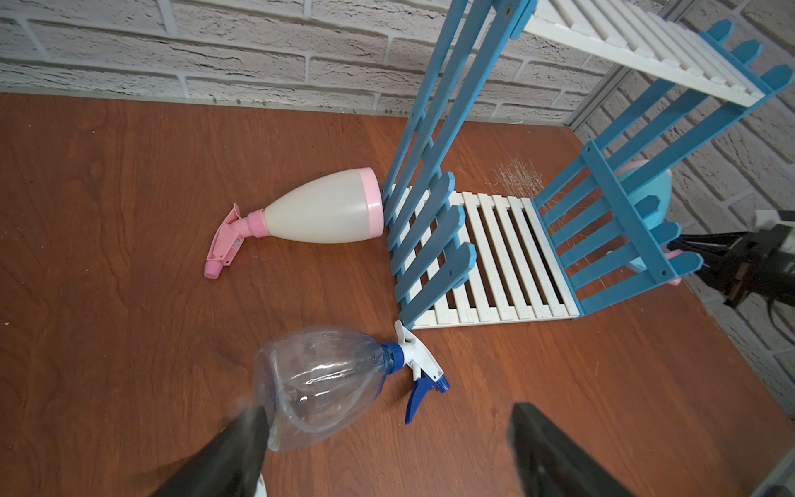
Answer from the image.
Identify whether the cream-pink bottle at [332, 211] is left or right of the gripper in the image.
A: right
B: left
B
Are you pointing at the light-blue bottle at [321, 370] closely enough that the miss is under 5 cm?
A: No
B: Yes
A
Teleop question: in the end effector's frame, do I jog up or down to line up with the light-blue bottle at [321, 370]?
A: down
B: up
A
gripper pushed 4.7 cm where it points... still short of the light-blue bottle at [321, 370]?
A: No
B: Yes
B
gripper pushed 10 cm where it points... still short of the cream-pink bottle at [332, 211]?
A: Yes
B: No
A
